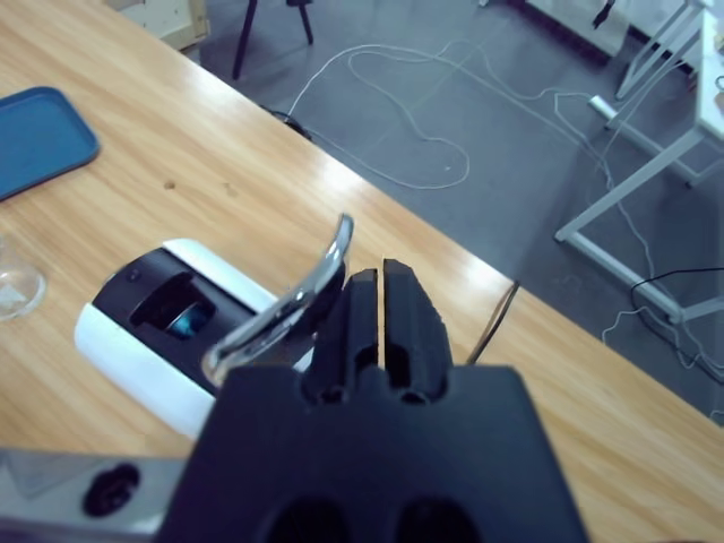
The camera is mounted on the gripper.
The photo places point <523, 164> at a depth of 192 cm.
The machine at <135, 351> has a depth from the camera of 19 cm.
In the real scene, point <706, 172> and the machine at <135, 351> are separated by 327 cm, point to point.
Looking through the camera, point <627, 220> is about 192 cm away.
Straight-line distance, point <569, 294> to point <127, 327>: 176 cm.
